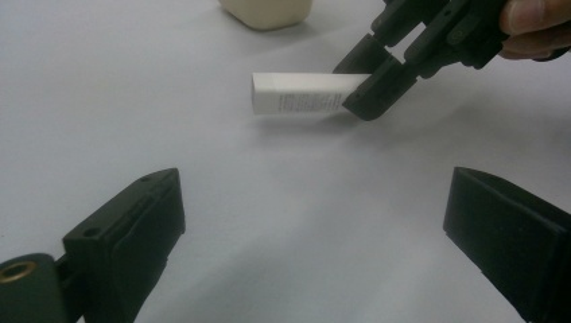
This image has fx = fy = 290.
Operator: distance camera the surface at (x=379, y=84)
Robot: 16.7 centimeters
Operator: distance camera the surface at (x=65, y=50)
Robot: 22.2 centimeters
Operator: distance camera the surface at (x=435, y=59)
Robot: 15.1 centimeters
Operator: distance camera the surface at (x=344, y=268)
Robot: 14.1 centimeters
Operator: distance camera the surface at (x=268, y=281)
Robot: 13.2 centimeters
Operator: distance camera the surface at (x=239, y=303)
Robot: 12.4 centimeters
